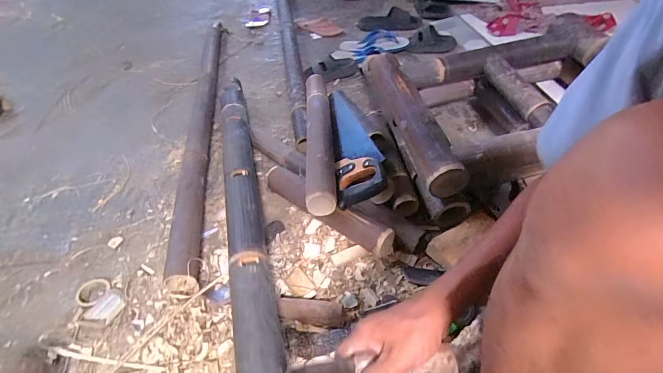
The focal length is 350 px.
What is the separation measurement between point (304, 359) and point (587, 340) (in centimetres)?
45.3

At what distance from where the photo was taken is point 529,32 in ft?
4.113

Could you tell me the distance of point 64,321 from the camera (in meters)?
0.616

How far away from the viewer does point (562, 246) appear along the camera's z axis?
0.551ft

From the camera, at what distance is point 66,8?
132.0 cm

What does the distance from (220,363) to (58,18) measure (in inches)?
58.75

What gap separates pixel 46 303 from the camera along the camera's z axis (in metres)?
0.639

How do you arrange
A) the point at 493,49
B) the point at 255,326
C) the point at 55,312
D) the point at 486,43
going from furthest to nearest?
the point at 486,43, the point at 493,49, the point at 55,312, the point at 255,326

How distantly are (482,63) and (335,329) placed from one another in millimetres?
773

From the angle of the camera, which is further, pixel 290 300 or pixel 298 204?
pixel 298 204

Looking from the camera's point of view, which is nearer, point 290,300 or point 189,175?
point 290,300

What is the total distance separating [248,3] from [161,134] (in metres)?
0.831

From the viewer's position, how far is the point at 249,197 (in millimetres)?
718

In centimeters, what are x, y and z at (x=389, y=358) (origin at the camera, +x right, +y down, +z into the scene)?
(5.8, 17.2, 34.7)

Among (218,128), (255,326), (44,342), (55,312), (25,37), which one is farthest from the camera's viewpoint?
(25,37)

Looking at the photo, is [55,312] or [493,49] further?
[493,49]

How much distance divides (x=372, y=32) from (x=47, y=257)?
1.177 m

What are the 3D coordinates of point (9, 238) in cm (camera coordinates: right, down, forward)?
(-68.6, 11.1, 74.0)

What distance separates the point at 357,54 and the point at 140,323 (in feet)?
3.435

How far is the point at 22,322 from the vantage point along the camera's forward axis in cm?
61.3

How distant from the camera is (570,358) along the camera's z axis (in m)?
0.209

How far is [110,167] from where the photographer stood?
879mm

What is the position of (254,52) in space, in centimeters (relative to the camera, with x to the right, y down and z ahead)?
(-28.4, -49.6, 128.7)
